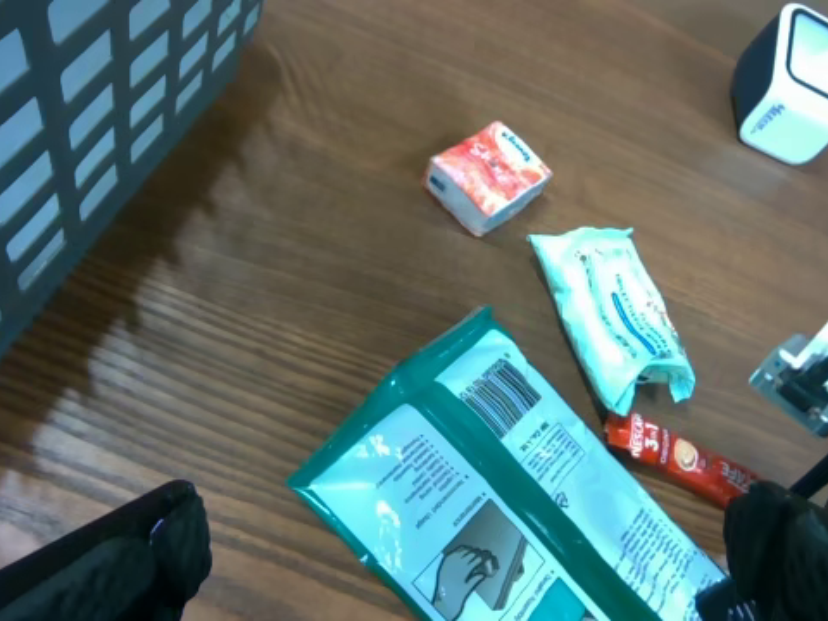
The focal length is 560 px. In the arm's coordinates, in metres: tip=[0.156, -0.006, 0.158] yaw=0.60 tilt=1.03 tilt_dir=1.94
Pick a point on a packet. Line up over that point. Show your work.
Packet: pixel (476, 497)
Where the gripper would land: (322, 584)
Offset right in the image ~ 0.067 m
Offset up in the image ~ 0.040 m
Image right, in the arm's axes = (cos(yaw), sin(yaw)) = (cos(0.60), sin(0.60)) = (0.825, 0.565)
Image up, in the arm's axes = (-sin(yaw), cos(yaw)) = (-0.565, 0.825)
Move = offset right * image right + offset up * image up = 0.067 * (0.825, 0.565) + 0.040 * (-0.565, 0.825) = (0.033, 0.071) m
Goal = tip + move = (0.156, -0.006) + (0.033, 0.071) = (0.189, 0.065) m
Distance to move = sqrt(0.033**2 + 0.071**2) = 0.078 m
Lined up before moving (within 0.02 m)? 0.078 >= 0.02, so no
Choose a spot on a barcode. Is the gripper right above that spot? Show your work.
Barcode: pixel (499, 395)
Where the gripper would land: (322, 584)
Offset right in the image ~ 0.079 m
Offset up in the image ~ 0.094 m
Image right, in the arm's axes = (cos(yaw), sin(yaw)) = (cos(0.60), sin(0.60)) = (0.825, 0.565)
Image up, in the arm's axes = (-sin(yaw), cos(yaw)) = (-0.565, 0.825)
Move = offset right * image right + offset up * image up = 0.079 * (0.825, 0.565) + 0.094 * (-0.565, 0.825) = (0.012, 0.122) m
Goal = tip + move = (0.156, -0.006) + (0.012, 0.122) = (0.168, 0.116) m
Distance to move = sqrt(0.012**2 + 0.122**2) = 0.123 m
Lined up (within 0.02 m)? 0.123 >= 0.02, so no
